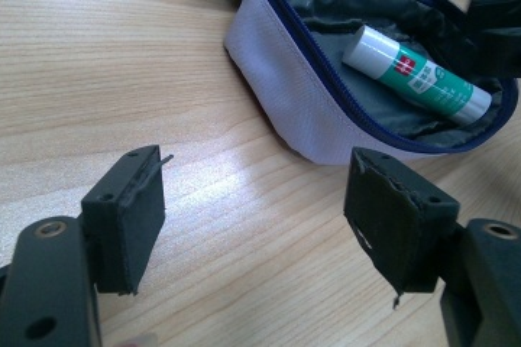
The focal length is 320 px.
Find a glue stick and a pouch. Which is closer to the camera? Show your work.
Glue stick: at (377, 55), depth: about 19.6 cm
Pouch: at (335, 112), depth: about 13.3 cm
Depths: 13.3 < 19.6
Closer: pouch
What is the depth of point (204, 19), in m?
0.182
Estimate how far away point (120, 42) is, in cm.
14.9
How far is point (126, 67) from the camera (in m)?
0.144
